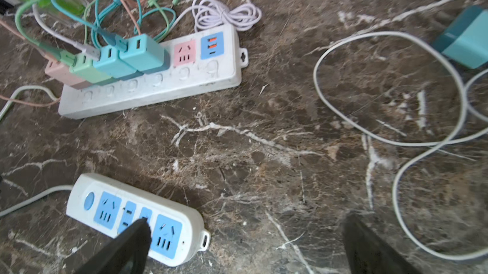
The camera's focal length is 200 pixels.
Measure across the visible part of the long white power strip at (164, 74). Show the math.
Real span ≈ 31.0 cm
Edge pixels: (59, 105), (247, 50)
Span in the image = √((247 − 59)² + (105 − 50)²) = 196 px
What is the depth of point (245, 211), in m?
0.23
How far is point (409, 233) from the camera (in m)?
0.18
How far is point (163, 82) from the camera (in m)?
0.27
